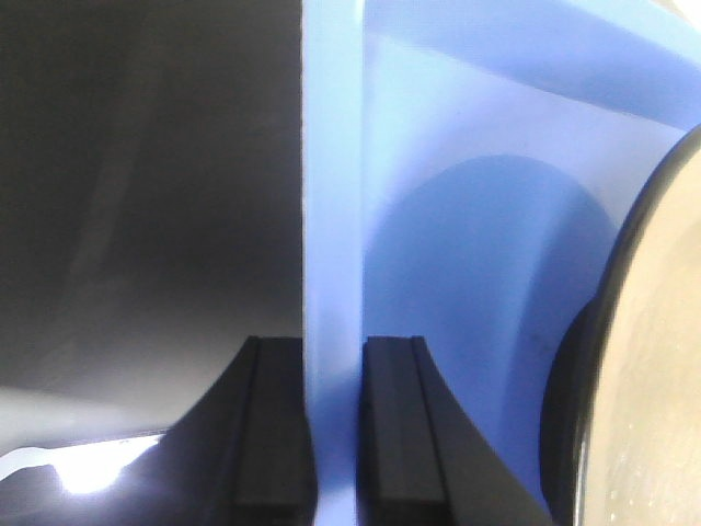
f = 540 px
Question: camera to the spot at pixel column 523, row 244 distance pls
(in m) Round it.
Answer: 0.18 m

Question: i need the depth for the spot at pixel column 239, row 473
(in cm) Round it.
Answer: 7 cm

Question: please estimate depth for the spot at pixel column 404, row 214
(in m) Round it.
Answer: 0.16 m

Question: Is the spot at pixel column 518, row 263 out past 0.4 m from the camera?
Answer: no

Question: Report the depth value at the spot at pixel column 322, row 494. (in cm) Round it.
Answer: 9 cm

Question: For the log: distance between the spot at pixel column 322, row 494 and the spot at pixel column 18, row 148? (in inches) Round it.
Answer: 13 in

